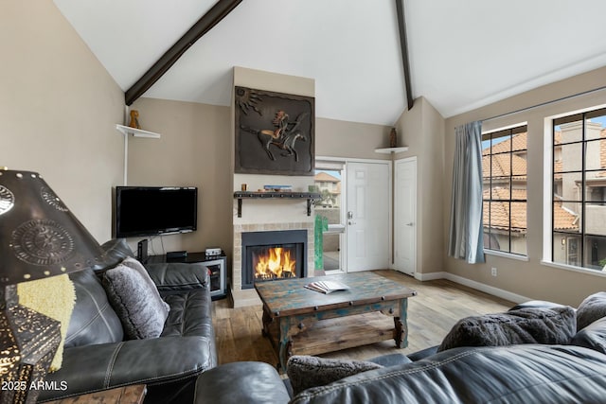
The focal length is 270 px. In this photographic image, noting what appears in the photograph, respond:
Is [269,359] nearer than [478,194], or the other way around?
[269,359]

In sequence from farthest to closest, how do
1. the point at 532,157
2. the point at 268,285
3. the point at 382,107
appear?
the point at 382,107 > the point at 532,157 > the point at 268,285

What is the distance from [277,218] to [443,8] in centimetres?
311

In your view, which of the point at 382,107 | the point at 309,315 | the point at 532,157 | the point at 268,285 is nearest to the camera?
the point at 309,315

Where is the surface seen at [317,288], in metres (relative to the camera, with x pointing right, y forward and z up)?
(0.13, 2.29, -0.73)

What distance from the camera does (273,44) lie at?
326cm

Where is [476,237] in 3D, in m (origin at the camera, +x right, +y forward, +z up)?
(2.42, 3.74, -0.50)

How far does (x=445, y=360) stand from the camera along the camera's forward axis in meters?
0.59

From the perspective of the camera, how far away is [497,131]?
12.4ft

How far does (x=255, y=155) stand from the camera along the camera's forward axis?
11.3ft

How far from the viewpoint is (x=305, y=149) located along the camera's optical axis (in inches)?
145

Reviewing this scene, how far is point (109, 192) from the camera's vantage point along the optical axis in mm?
2932

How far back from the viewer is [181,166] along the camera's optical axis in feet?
12.2

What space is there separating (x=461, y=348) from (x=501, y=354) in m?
0.10

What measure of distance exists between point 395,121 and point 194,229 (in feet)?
12.5

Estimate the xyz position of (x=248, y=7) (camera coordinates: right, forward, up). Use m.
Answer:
(-0.59, 2.88, 2.10)

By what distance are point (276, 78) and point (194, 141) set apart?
4.74ft

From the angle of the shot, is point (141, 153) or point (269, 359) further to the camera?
point (141, 153)

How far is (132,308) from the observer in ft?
4.79

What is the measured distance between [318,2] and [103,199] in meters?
3.12

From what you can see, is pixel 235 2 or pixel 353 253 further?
pixel 353 253

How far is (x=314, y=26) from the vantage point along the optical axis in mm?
3180

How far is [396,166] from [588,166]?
241 centimetres
